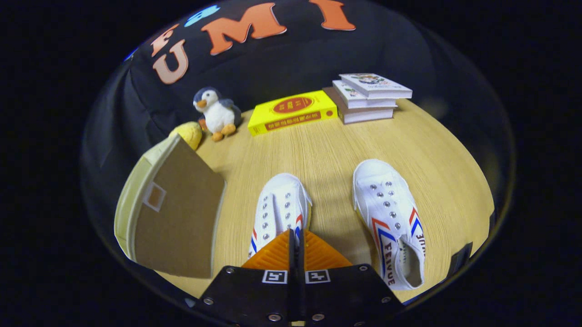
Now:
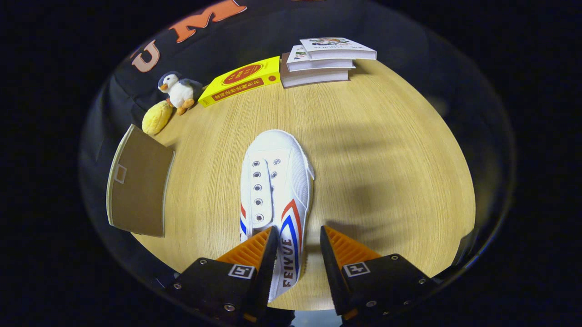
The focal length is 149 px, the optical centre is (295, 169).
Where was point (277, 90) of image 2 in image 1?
[337, 125]
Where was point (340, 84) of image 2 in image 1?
[388, 122]
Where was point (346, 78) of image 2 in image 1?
[391, 116]
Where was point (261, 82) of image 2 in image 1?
[318, 116]
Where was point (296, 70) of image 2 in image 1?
[354, 107]
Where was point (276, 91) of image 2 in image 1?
[337, 126]
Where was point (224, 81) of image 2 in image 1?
[275, 111]
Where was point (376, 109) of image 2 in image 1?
[422, 142]
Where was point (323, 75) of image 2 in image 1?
[375, 113]
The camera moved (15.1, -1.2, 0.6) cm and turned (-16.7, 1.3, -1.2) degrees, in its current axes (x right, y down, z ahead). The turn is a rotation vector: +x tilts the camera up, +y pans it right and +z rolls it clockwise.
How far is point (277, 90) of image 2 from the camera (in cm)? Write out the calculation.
In image 1: (337, 125)
Lens distortion: too large to triangulate
Estimated depth ≈ 31.0 cm
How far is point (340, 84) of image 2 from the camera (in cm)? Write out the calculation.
In image 1: (388, 122)
Lens distortion: too large to triangulate
Estimated depth ≈ 27.5 cm
